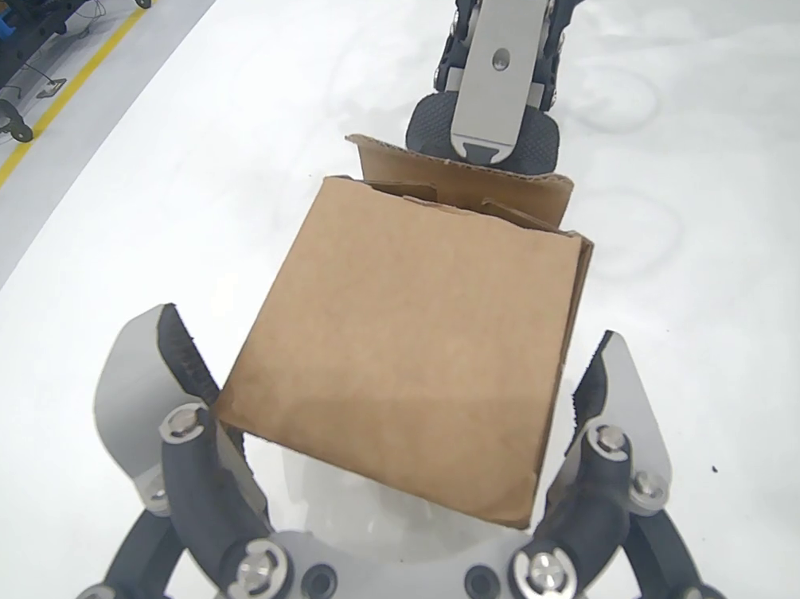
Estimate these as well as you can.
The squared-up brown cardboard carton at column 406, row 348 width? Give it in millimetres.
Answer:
82 millimetres
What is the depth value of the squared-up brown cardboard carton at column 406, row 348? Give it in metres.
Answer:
0.098 metres
